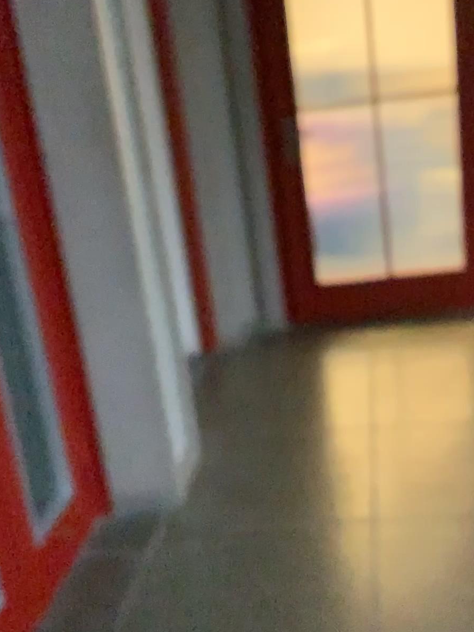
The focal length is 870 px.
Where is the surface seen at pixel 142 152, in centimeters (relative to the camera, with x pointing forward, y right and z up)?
(278, -30, 52)

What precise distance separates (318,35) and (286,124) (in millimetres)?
445

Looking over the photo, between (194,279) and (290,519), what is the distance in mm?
1814

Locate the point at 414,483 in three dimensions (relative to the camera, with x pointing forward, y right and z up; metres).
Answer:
(2.86, 0.58, -0.55)

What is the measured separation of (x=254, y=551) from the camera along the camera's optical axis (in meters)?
2.60

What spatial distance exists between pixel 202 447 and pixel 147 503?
443mm

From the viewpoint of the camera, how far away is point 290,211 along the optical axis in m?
4.49

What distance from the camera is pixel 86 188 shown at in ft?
8.64

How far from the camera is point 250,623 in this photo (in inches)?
89.6

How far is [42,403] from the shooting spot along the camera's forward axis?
8.55 ft

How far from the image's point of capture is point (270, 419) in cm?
350

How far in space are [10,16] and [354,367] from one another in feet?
7.04

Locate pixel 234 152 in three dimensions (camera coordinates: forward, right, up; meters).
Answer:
(4.40, -0.01, 0.82)

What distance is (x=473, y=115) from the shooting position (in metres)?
4.20

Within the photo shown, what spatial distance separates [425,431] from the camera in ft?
10.5

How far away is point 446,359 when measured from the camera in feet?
12.8

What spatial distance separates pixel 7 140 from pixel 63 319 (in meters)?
0.57
